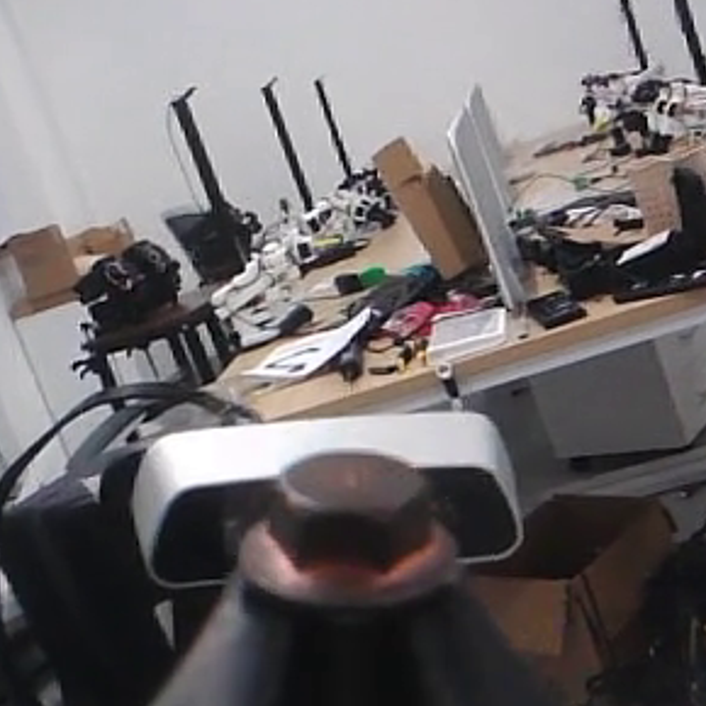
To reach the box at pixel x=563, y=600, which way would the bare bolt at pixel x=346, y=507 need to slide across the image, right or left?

Right

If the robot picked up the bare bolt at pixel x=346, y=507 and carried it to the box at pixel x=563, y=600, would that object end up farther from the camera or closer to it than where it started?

Farther

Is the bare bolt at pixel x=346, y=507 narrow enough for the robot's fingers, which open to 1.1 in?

Yes

